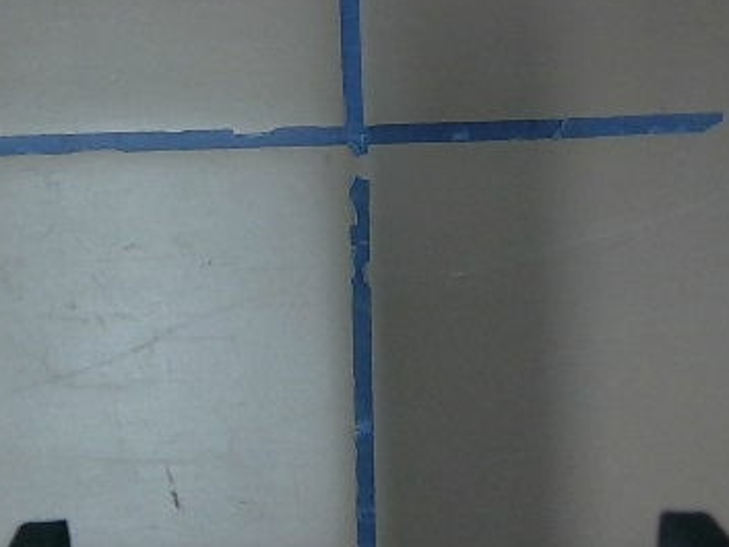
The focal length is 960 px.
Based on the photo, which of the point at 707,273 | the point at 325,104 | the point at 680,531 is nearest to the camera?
the point at 680,531

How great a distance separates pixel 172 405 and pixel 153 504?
5.7cm

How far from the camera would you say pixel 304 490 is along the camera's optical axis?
528 millimetres

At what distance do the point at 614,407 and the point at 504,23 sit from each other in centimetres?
21.1

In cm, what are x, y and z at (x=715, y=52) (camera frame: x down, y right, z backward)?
(-11.2, 17.6, -49.2)

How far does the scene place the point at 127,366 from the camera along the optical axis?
506 mm

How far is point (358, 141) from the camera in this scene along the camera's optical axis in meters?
0.49

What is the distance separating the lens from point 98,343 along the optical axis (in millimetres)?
502

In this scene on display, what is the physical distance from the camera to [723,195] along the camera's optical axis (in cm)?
50.8

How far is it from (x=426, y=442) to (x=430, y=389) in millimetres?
30

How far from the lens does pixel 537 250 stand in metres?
0.51

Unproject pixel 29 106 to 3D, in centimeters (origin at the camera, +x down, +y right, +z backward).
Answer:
(-8.5, -17.1, -47.3)

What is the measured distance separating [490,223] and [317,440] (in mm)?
148

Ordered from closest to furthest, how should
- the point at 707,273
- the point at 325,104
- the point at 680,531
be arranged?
1. the point at 680,531
2. the point at 325,104
3. the point at 707,273

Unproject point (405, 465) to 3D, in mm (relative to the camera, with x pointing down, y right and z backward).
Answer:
(102, 21, -528)

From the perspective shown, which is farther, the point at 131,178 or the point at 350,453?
the point at 350,453

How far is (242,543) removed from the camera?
0.53 metres

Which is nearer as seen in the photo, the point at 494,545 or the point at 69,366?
the point at 69,366

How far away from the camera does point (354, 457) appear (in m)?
0.53

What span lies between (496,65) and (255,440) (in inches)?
9.24

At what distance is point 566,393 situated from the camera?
52.5cm

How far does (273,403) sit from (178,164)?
137 millimetres

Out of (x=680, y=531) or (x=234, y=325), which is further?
(x=234, y=325)
